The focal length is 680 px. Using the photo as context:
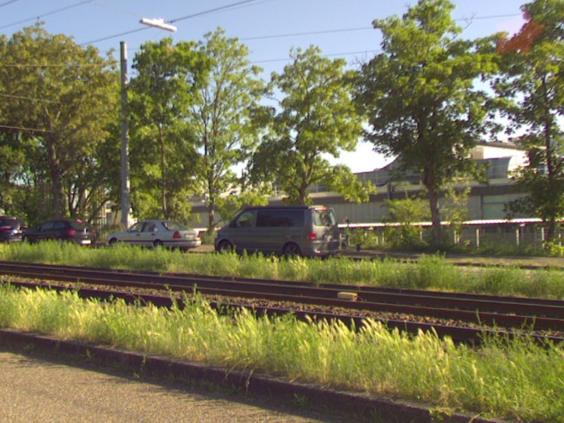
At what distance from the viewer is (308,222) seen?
2324cm

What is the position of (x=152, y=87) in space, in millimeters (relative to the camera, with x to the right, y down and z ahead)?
(-7004, -6492, 36240)

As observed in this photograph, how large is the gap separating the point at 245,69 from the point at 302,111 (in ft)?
23.3

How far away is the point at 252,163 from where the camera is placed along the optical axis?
3568cm

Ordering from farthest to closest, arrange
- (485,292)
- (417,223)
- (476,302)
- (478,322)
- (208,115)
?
(208,115), (417,223), (485,292), (476,302), (478,322)

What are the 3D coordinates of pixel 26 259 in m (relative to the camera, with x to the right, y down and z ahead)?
(-7.94, 1.46, 20.41)

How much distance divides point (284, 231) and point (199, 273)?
798 centimetres

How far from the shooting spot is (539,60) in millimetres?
26007

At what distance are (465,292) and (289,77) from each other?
2425cm

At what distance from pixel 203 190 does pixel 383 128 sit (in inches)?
623

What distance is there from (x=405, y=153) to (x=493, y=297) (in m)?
16.6

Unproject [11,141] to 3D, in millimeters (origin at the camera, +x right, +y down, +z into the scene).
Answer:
(-21342, -5416, 51752)

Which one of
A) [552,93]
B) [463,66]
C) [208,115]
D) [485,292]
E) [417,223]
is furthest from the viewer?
[208,115]

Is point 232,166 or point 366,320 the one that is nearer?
point 366,320

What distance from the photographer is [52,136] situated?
4018 cm

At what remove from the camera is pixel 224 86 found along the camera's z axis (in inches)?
1648

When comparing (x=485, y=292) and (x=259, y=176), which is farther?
(x=259, y=176)

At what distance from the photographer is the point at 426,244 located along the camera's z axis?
2761 centimetres

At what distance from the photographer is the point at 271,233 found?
23992 millimetres

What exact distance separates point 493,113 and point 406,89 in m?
3.48

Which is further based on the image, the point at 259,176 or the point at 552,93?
the point at 259,176

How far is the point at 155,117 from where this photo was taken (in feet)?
112

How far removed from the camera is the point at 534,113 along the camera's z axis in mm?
27312
